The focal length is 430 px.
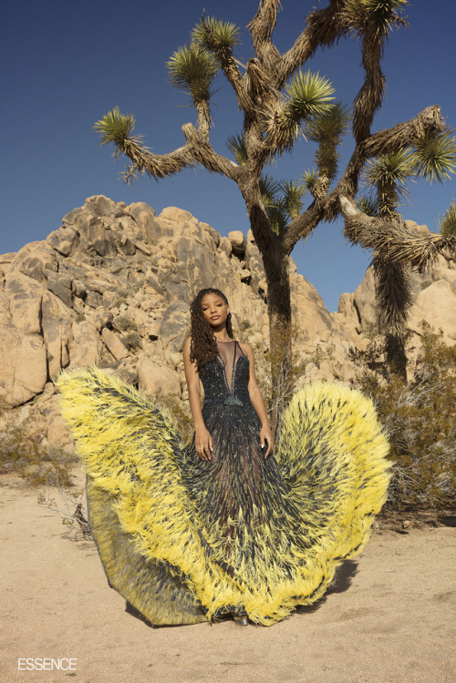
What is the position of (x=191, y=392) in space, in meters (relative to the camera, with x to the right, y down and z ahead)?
(-0.24, 0.32, 2.77)

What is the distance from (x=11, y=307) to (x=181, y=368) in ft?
23.7

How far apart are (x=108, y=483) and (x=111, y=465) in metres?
0.10

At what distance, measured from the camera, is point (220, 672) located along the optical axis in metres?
1.89

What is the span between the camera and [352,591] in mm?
2943

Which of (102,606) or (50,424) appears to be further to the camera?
(50,424)

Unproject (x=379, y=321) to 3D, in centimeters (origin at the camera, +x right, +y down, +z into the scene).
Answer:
(299, -39, 854)

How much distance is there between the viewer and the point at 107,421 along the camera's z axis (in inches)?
97.8

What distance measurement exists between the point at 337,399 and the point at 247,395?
0.62 meters

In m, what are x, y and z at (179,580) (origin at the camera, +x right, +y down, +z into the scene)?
(-0.27, 1.34, 2.43)

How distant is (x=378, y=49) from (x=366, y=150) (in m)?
1.42

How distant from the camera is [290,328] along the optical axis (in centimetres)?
686

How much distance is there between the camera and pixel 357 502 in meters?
2.62

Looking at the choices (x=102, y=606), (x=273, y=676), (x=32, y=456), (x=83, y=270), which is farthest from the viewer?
(x=83, y=270)

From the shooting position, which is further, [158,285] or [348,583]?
[158,285]

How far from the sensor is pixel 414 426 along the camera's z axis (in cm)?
505

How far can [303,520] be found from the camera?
2.58m

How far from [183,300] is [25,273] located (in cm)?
837

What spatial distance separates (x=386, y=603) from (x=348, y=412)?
114 centimetres

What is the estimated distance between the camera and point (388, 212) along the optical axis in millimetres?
7723

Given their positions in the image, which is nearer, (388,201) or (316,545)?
(316,545)

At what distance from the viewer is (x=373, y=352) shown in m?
6.97

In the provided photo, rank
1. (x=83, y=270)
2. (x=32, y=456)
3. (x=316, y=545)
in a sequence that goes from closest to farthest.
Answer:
(x=316, y=545) → (x=32, y=456) → (x=83, y=270)
